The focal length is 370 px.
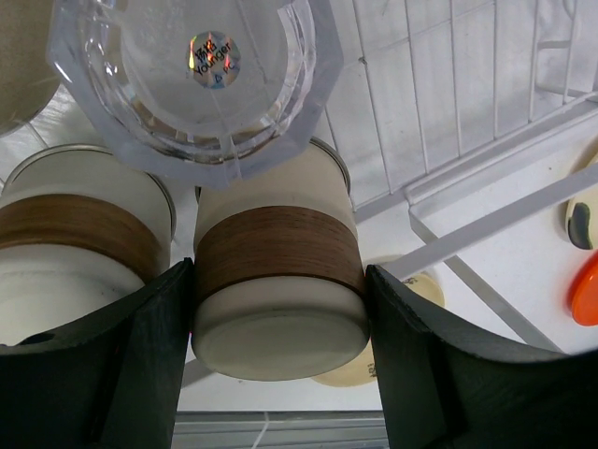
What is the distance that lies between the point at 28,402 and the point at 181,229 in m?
0.203

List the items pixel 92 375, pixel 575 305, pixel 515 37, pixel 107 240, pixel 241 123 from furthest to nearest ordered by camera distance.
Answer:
pixel 575 305 > pixel 515 37 > pixel 107 240 > pixel 241 123 > pixel 92 375

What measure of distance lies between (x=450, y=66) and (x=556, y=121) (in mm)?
78

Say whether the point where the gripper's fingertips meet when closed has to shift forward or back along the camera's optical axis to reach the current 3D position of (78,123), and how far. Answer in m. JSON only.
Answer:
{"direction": "forward", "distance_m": 0.050}

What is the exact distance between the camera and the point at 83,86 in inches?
3.12

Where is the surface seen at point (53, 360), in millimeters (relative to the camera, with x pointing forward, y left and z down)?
(58, 39, 21)

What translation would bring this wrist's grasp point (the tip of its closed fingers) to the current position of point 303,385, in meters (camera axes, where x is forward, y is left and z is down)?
(0.242, -0.012, 0.153)

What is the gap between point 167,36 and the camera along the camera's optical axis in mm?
81

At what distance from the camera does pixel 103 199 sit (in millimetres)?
134

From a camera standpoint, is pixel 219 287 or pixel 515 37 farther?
pixel 515 37

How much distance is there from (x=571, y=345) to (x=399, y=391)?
0.607 metres

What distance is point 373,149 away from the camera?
267 mm

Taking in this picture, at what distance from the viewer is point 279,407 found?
1.307 ft

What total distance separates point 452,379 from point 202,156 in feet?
0.253

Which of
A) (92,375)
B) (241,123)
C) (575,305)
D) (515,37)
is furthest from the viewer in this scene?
(575,305)

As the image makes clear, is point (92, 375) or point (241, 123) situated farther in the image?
point (241, 123)

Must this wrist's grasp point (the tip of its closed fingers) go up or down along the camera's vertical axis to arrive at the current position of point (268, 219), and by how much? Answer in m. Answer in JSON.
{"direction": "up", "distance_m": 0.020}

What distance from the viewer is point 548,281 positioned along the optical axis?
0.433m

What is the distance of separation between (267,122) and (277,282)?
0.046m

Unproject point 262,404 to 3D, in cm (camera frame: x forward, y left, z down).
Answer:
(38.6, 3.8, 18.8)

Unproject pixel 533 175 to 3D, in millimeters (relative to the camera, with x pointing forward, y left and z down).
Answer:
(333, -218, -47)

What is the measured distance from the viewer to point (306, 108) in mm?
98

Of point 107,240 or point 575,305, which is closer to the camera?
point 107,240

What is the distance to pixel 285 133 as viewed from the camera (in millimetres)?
100

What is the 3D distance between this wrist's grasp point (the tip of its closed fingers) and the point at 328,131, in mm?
132

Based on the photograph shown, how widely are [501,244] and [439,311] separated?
32.4cm

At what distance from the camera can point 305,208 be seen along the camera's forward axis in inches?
4.95
